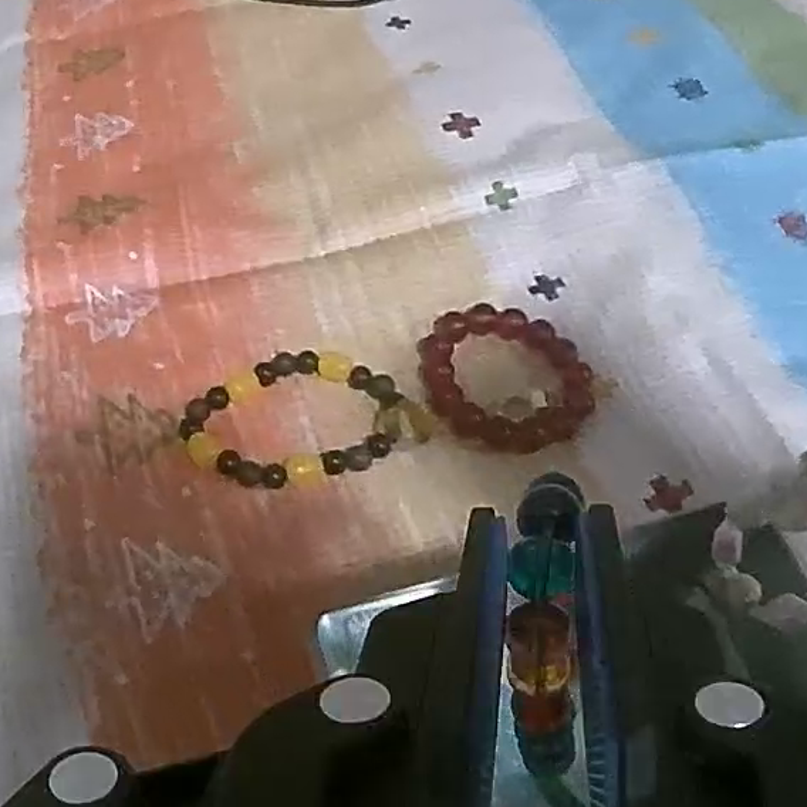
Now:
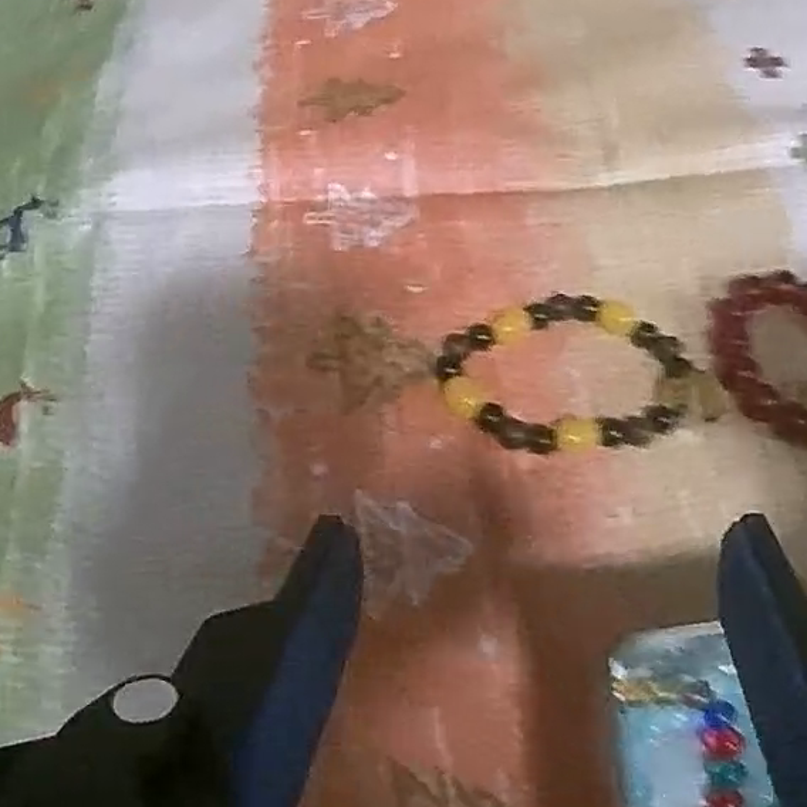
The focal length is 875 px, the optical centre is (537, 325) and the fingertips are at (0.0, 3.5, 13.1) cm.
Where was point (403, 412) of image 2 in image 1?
[156, 469]
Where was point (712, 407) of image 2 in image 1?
[423, 429]
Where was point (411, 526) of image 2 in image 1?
[169, 562]
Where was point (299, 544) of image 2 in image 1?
[79, 589]
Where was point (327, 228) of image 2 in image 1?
[84, 324]
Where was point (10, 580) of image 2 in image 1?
out of view
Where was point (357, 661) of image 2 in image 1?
[138, 680]
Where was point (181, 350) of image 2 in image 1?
out of view
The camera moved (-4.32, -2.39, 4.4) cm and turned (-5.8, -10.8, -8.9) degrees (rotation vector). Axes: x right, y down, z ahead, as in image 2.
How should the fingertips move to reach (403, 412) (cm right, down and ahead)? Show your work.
Same point in image 1: (156, 469)
Lens distortion: too large to triangulate
Estimated depth ≈ 28.1 cm
Right of the camera = (x − centre x) × depth ÷ focal length = (403 − 537) × 28.1 ÷ 875 = -4.3 cm
Down from the camera = (y − centre y) × depth ÷ focal length = (412 − 325) × 28.1 ÷ 875 = 2.8 cm
From the fingertips = (right, down, depth) − fingertips = (-4.3, 2.8, 28.1) − (0.0, 3.5, 13.1) = (-4.3, -0.7, 15.0) cm
Is that point where the fingertips would close? no
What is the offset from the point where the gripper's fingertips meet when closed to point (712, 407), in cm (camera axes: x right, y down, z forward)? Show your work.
Same point in image 1: (423, 429)
Lens distortion: small
Corrected for the turn = (423, 429) rotated by (5.8, 10.8, 8.9) degrees = (581, 334)
Disparity in x = 581 − 712 = -131 px
Pixels from centre = 581 − 537 = 44 px
Depth = (focal length × move right − pixels from centre × move ahead) ÷ disparity = (875 × (-4.32) − 44 × 4.4) ÷ (-131) = (-3780 − 193.6) ÷ (-131) = -3973.6 ÷ (-131) = 30.3 cm
Right of the camera ≈ 6.2 cm
Down from the camera ≈ 2.9 cm
From the fingertips = (right, down, depth) − fingertips = (6.2, 2.9, 30.3) − (0.0, 3.5, 13.1) = (6.2, -0.6, 17.2) cm
Is that point where the fingertips would close? no
